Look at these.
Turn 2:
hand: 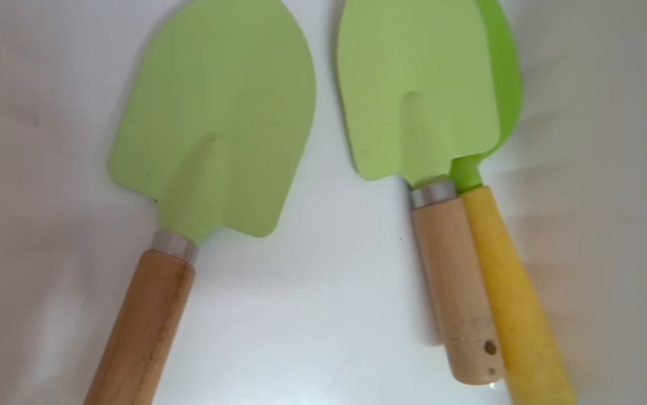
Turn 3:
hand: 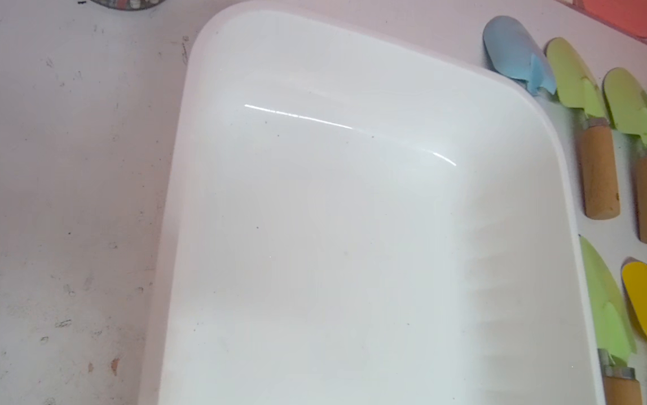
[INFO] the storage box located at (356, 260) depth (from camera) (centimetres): 26.2
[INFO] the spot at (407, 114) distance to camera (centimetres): 29.6
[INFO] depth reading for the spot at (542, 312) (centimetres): 25.8
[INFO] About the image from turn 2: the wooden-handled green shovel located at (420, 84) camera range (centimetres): 19.4
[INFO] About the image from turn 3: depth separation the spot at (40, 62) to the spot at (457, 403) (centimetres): 5.5
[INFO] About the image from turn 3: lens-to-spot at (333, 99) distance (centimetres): 27.6
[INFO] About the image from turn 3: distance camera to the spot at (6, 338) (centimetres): 16.1
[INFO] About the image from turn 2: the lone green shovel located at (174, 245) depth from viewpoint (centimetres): 13.5
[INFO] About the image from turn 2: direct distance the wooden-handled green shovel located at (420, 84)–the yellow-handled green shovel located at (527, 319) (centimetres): 11.1
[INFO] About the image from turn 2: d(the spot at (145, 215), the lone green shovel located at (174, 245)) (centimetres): 2.1
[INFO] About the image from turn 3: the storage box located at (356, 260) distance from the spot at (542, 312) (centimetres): 11.5
